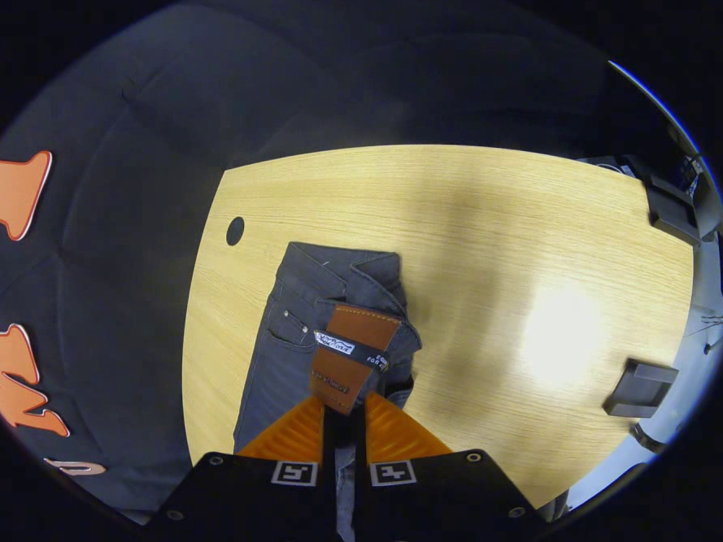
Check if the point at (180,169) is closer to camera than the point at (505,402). No
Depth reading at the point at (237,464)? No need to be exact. Approx. 0.06 m
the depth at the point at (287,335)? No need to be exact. Approx. 0.29 m
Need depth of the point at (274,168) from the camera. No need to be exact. Approx. 0.39 m
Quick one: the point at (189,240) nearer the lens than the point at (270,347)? No
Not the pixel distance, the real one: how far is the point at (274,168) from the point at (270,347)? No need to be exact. Approx. 0.32 m
